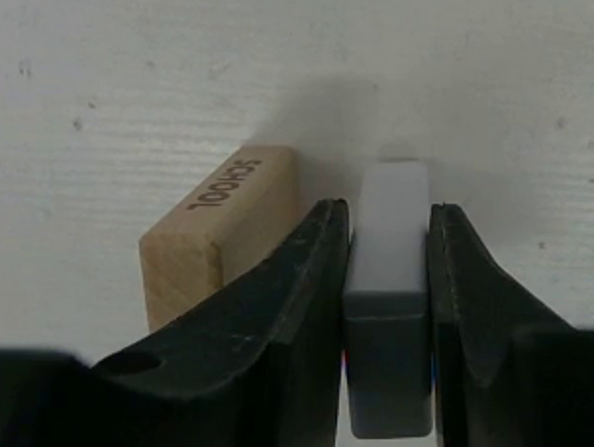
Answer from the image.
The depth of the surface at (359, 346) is 12.4 cm.
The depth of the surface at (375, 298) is 12.1 cm.
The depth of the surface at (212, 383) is 6.9 cm.
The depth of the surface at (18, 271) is 22.4 cm.
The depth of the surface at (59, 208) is 21.4 cm.
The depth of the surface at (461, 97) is 18.0 cm.
